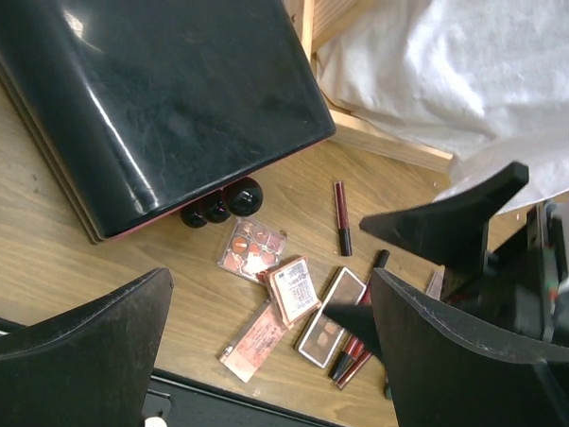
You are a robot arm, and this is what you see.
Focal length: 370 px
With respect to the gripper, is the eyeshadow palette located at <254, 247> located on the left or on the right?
Left
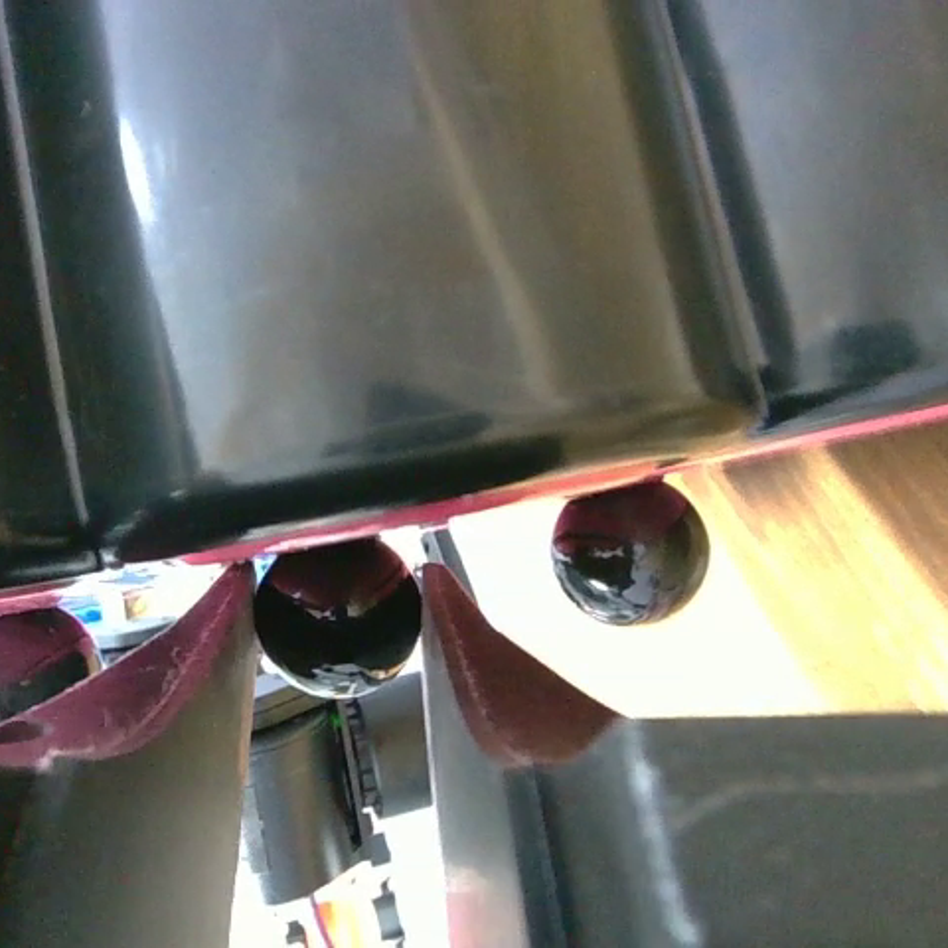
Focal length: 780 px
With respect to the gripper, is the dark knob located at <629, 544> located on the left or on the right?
Right
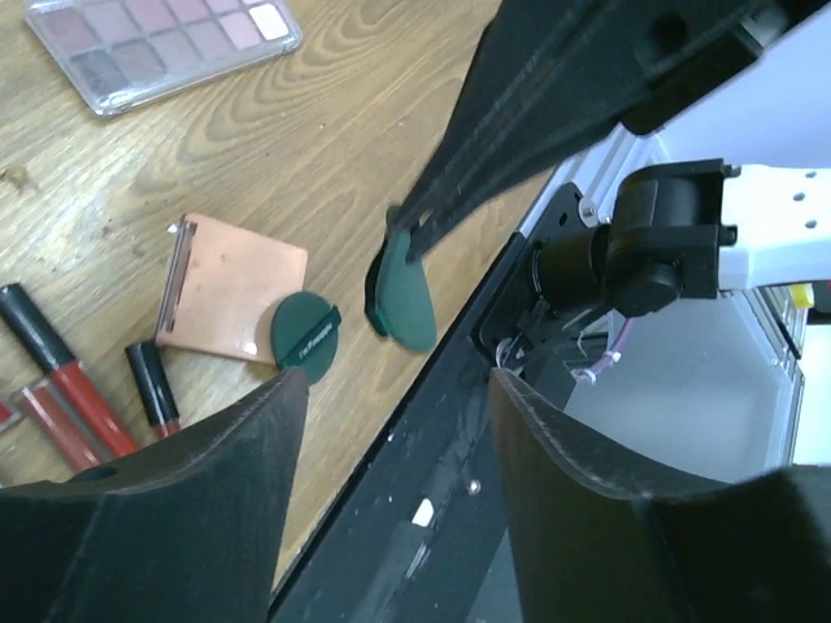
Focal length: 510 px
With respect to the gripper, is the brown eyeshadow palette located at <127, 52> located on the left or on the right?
Left
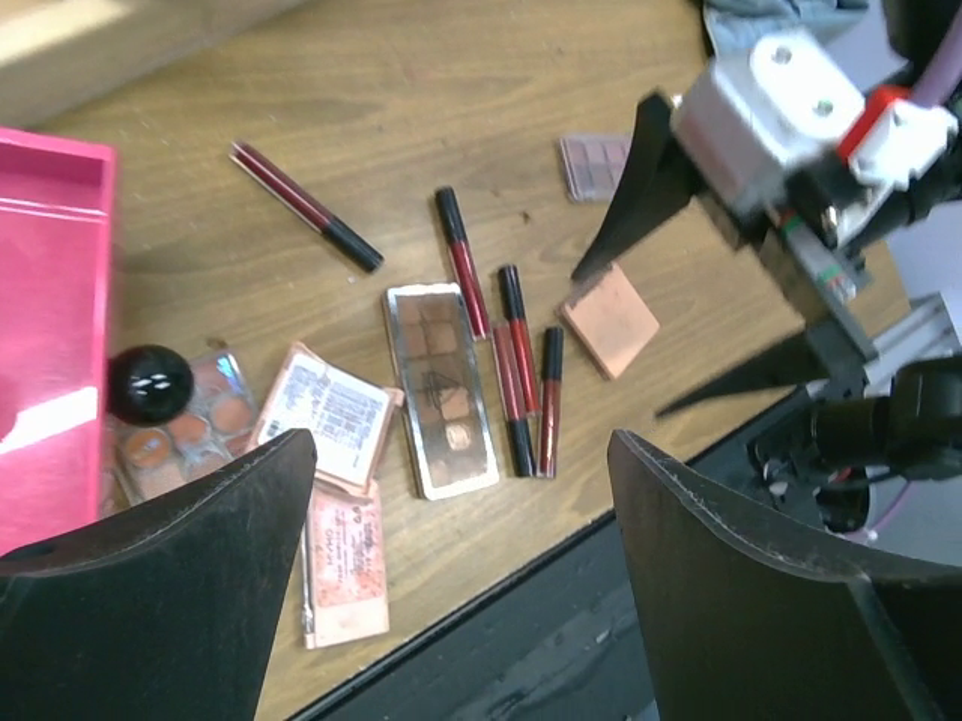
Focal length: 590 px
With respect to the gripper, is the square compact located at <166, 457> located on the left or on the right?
Left
